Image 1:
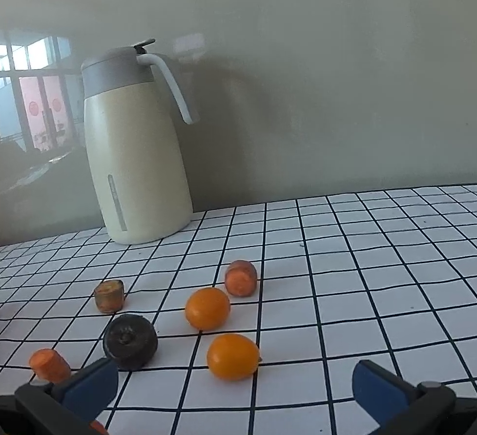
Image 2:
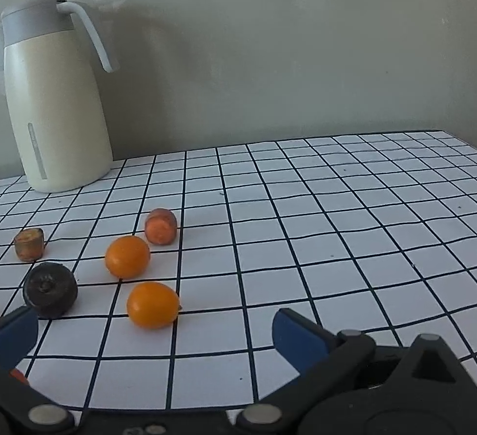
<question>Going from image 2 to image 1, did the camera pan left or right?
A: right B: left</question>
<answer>B</answer>
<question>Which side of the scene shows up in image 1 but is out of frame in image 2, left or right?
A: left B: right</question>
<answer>A</answer>
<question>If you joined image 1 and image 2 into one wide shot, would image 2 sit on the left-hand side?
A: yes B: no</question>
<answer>B</answer>
